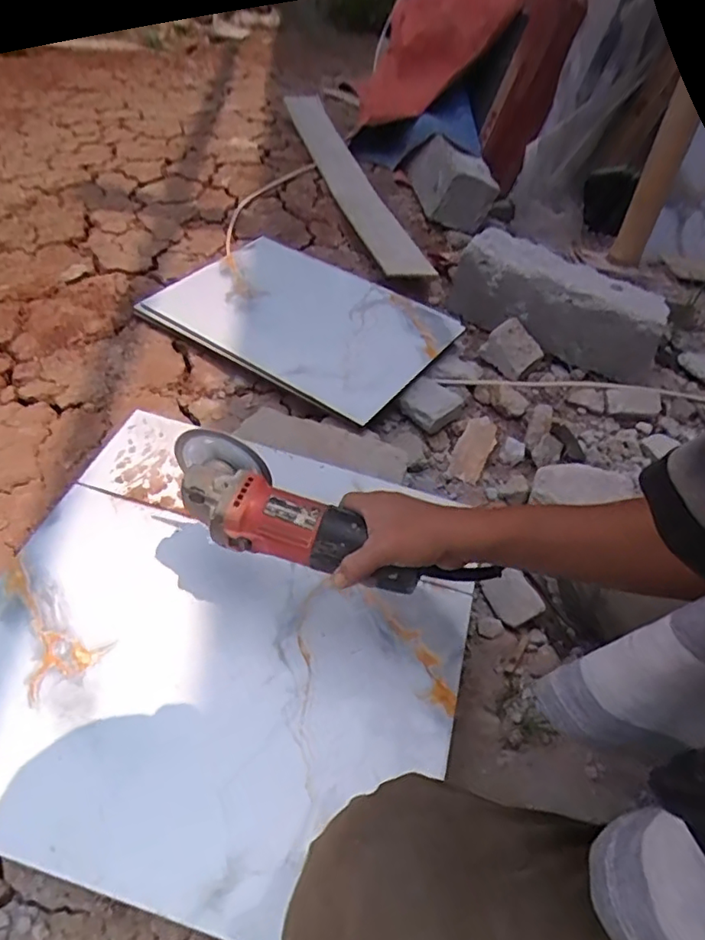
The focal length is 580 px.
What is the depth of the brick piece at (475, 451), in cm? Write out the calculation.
Edge pixels: (488, 418), (458, 480)
Actual size ≈ 11.7 cm
Apparent size = √((488 - 458)² + (480 - 418)²) = 69 px
Distance from the camera = focal length · actual size / apparent size = 580 · 11.7 / 69 = 98.3 cm
